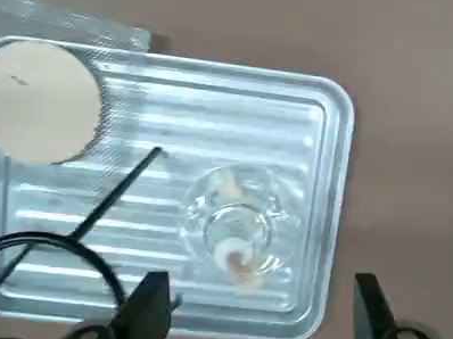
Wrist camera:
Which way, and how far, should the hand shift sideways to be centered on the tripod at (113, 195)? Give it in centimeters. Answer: 11.9 cm to the left.
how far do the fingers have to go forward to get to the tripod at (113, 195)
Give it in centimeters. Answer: 15.9 cm.
